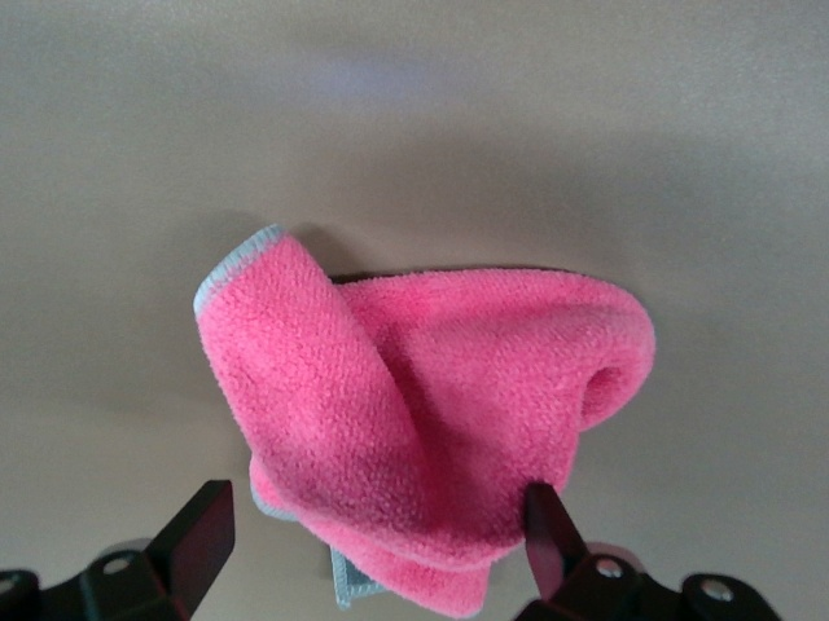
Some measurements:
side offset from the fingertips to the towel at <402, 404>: Right by 0.006 m
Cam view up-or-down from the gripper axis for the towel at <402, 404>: Up
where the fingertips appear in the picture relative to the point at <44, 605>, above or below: Above
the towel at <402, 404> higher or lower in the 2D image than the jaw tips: Higher
